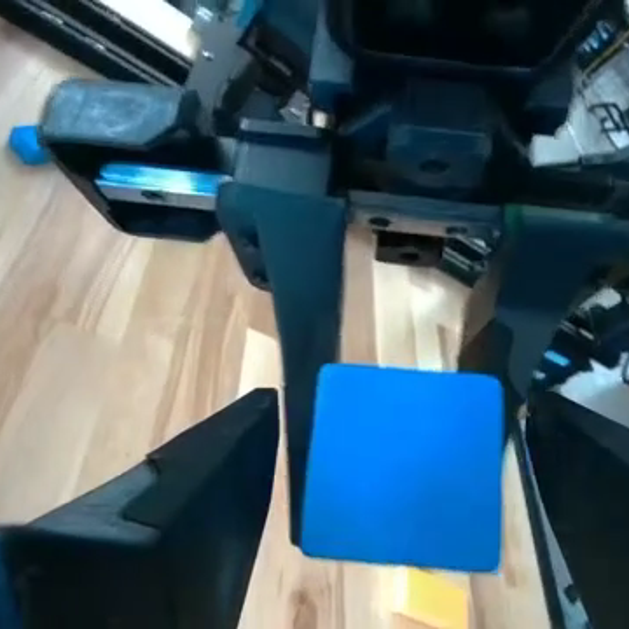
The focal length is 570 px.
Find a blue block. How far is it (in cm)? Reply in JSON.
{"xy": [402, 490], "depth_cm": 8.8}
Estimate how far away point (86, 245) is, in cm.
39.1
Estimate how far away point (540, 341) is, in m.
0.156
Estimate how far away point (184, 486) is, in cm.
6.6
